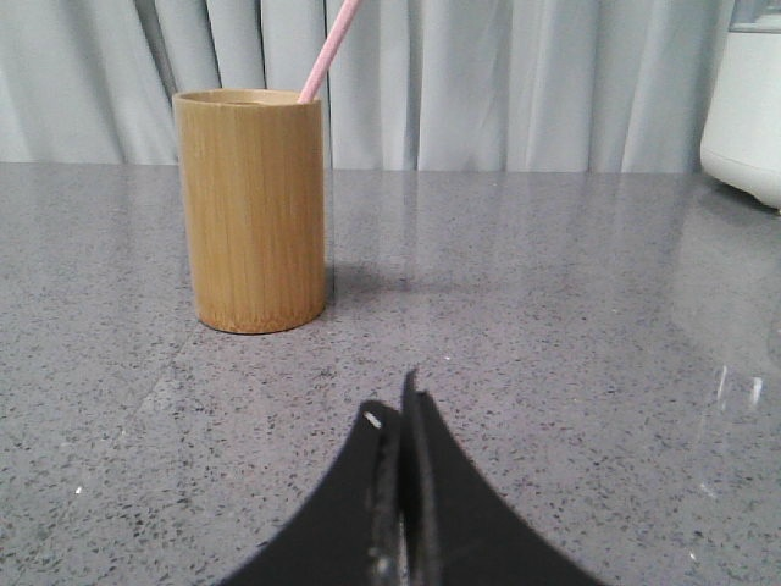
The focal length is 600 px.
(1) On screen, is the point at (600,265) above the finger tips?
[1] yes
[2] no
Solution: [1]
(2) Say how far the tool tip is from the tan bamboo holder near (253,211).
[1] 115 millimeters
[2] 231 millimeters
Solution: [2]
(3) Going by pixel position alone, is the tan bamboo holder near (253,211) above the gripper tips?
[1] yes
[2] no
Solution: [1]
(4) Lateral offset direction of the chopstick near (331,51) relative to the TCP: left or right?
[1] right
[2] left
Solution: [2]
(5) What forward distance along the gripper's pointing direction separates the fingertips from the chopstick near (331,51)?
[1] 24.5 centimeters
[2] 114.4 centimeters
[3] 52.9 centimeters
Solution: [1]
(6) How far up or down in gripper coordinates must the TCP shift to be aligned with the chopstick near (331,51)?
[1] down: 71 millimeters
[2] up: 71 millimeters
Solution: [2]
